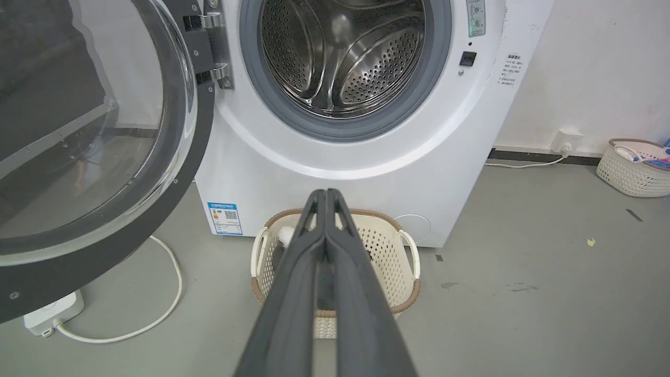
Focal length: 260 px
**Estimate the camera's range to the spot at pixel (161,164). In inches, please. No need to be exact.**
It's roughly 13 inches from the lens.

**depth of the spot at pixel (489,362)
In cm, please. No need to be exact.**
Estimated at 48 centimeters.

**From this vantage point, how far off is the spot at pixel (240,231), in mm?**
About 651 millimeters from the camera.

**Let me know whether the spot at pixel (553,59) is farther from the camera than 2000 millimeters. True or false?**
false

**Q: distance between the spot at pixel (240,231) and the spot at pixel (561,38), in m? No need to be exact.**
Somewhere around 1.21 meters.

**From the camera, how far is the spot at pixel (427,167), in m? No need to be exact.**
I'd estimate 0.52 meters.

